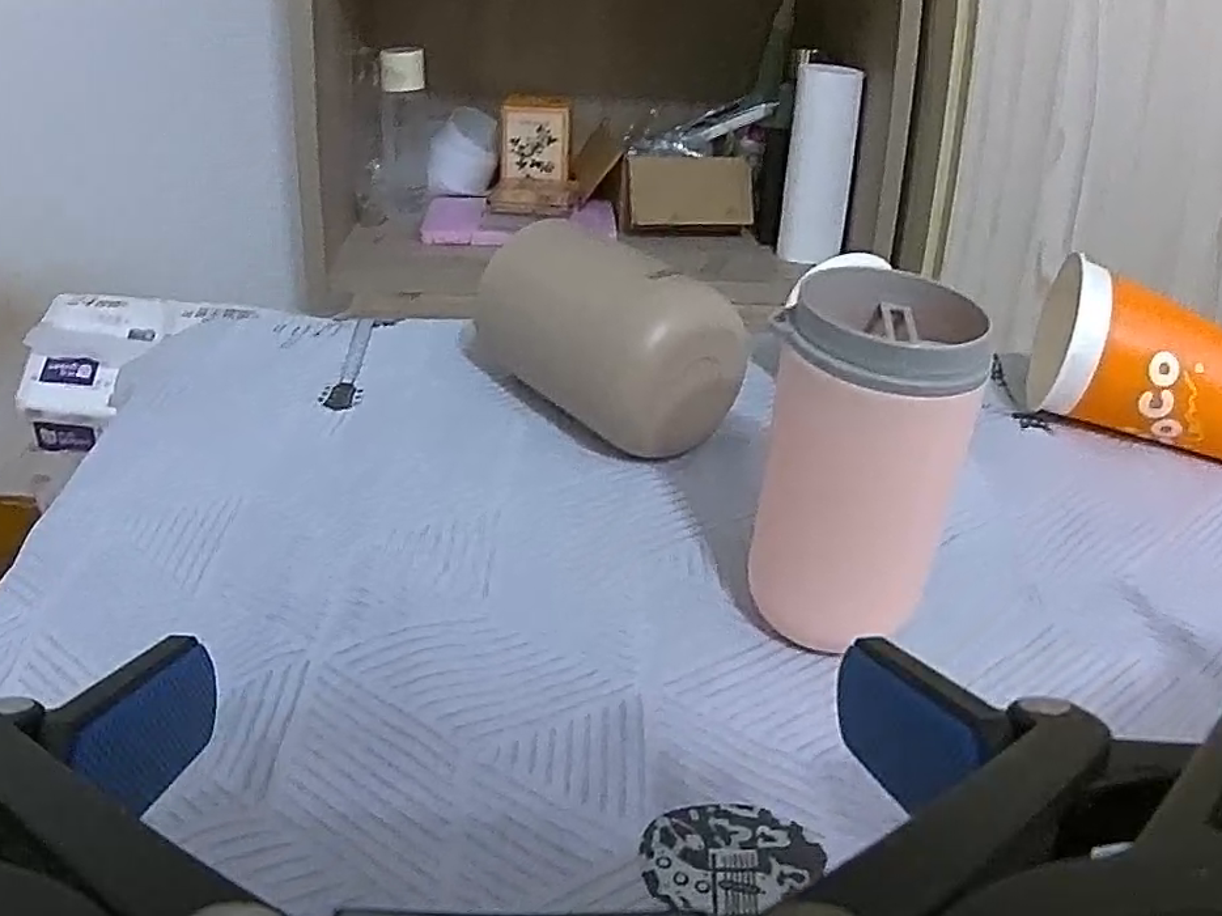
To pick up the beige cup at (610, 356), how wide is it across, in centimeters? roughly 7.4 centimeters
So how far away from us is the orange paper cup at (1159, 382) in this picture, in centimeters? It's 38.7 centimeters away.
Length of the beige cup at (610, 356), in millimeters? 122 millimeters end to end.
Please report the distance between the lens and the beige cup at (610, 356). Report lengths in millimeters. I'd say 374 millimeters.
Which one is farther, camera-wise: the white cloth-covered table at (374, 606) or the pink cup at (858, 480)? I think the white cloth-covered table.
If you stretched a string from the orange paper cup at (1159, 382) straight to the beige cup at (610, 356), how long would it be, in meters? Approximately 0.267 meters.
